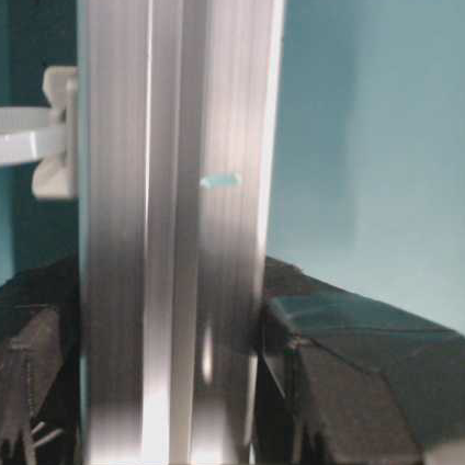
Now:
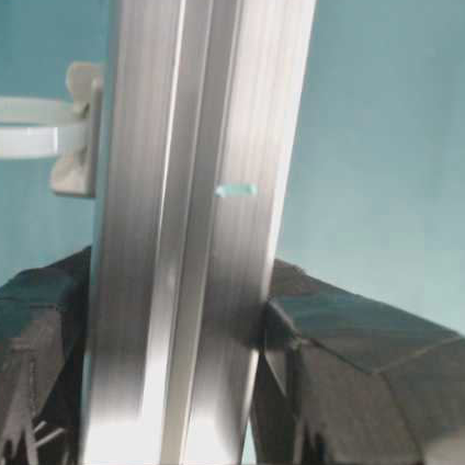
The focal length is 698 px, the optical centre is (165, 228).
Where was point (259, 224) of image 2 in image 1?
moved
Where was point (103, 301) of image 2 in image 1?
moved
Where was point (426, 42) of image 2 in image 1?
out of view
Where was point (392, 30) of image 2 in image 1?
out of view
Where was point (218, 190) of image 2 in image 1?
moved
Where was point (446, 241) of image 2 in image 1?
out of view
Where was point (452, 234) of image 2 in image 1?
out of view
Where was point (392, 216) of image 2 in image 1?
out of view
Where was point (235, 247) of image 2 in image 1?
moved
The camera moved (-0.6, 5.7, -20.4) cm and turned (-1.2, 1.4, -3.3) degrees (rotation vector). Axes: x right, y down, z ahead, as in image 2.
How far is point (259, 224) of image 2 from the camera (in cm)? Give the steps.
In image 1: it moved, so can't triangulate
Estimated depth ~ 11.3 cm
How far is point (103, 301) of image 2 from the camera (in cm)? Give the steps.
In image 1: it moved, so can't triangulate
Estimated depth ~ 11.5 cm
